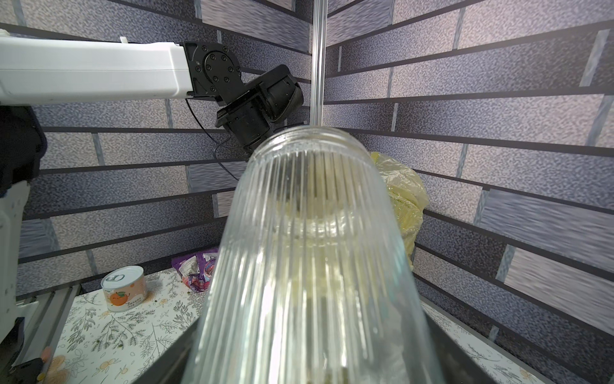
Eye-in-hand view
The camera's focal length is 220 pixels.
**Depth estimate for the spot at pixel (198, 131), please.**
about 61.3 cm

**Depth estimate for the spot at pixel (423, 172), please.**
about 55.8 cm

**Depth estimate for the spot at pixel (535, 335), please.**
about 42.6 cm

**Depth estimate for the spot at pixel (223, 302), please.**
about 6.7 cm

